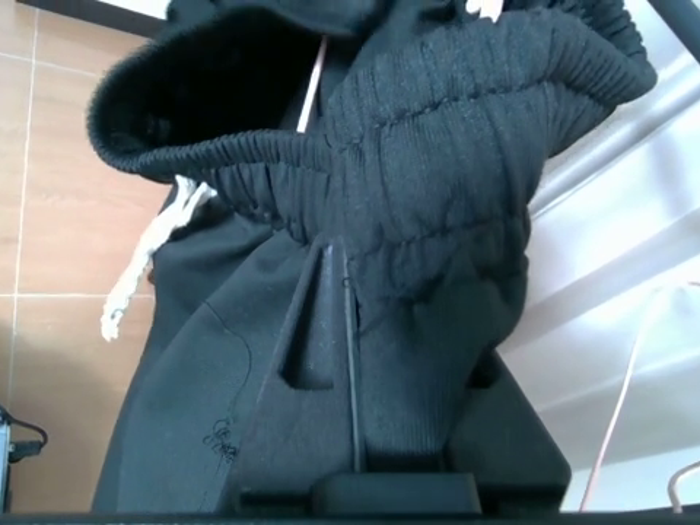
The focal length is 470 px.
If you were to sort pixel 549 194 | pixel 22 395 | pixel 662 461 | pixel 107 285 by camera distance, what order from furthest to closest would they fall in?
pixel 107 285 > pixel 22 395 > pixel 549 194 > pixel 662 461

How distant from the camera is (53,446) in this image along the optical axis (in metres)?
0.996

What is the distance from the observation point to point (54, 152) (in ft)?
4.214

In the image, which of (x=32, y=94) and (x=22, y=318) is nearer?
(x=22, y=318)

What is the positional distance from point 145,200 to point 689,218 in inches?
51.48

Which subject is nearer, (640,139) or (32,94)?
(640,139)

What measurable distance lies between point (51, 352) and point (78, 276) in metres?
0.205

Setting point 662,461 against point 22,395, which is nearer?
point 662,461

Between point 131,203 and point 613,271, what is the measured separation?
4.028ft

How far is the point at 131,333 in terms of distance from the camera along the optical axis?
3.905 ft

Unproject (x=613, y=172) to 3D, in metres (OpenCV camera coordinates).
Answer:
(0.391, -0.133, 0.708)

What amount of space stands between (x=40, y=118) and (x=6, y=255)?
0.448 m

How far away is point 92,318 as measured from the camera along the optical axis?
1.152 m

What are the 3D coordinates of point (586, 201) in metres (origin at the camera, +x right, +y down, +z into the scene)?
(0.372, -0.095, 0.747)

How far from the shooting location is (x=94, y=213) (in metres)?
1.273

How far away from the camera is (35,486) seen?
0.948 m

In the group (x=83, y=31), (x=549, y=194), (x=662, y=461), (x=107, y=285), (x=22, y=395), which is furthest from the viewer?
(x=83, y=31)

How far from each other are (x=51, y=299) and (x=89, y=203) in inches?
11.90

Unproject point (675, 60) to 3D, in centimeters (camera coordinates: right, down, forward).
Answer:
(44.7, -27.7, 65.1)

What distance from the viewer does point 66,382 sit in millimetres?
1063

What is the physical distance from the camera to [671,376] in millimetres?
668

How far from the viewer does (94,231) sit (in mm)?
1251

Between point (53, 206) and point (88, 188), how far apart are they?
4.31 inches
